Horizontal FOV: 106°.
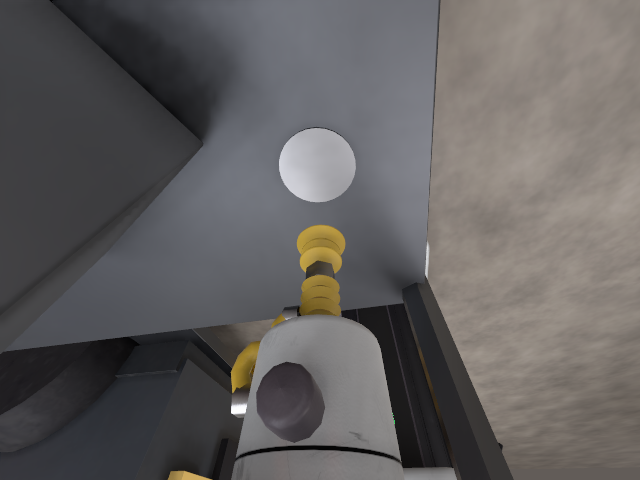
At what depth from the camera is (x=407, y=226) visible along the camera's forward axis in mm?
227

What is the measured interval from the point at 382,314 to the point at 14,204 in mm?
1085

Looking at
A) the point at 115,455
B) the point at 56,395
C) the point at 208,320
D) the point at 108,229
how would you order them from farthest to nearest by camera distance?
the point at 56,395
the point at 115,455
the point at 208,320
the point at 108,229

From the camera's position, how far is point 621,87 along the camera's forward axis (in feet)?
2.573

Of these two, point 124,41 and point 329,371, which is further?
point 124,41

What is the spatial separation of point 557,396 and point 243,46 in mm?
3696

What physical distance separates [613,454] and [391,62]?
689.0cm

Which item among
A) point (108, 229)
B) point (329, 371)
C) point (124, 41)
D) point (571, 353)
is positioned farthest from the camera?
point (571, 353)

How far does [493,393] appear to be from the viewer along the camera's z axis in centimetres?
238.9

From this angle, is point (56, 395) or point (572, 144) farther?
point (56, 395)

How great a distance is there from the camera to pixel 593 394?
2361mm

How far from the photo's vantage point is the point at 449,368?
0.203 meters

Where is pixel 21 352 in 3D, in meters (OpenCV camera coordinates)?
(-1.359, 0.512, 1.106)

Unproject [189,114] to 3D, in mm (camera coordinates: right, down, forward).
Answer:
(-91, -88, 170)

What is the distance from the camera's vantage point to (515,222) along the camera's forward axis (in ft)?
3.672

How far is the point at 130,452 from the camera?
871mm

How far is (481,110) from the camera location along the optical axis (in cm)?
83.3

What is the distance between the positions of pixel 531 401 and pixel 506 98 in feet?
10.302

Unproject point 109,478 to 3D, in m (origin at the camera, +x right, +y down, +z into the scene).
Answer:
(-0.715, 0.810, 0.825)

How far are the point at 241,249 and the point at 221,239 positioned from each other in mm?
22

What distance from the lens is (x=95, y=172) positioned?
10.8cm

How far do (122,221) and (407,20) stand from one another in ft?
0.648

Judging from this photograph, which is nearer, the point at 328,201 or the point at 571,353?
the point at 328,201
